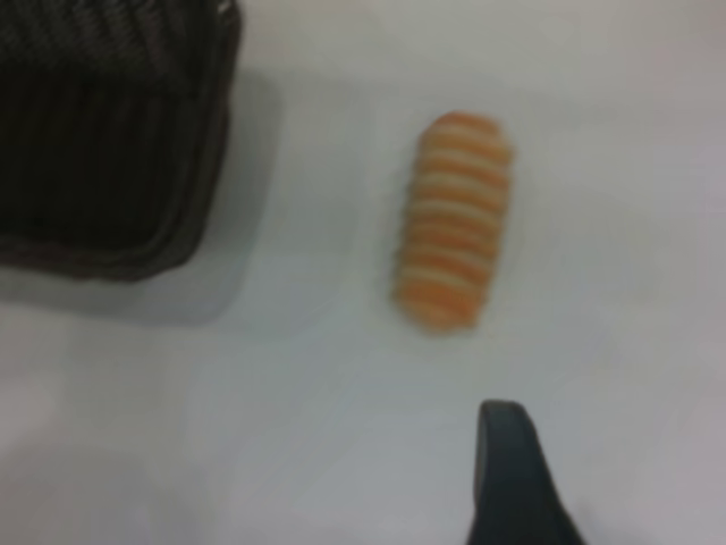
Between point (222, 525) and point (432, 111), the lens is nearest to point (222, 525).
The distance between the lens and the bread at (453, 219) is four hundred eight millimetres.
The camera sees point (268, 399) at a depth of four hundred twenty-five millimetres.
The segment joining point (395, 378) and the bread at (453, 219) has a length of one hundred three millimetres.
The distance from the camera to point (395, 378) is four hundred twenty-one millimetres.
Of the two, point (583, 401) and point (371, 170), the farther is point (371, 170).
In the real scene, point (583, 401) and point (432, 111) are separated by two hundred twenty-three millimetres, point to point.
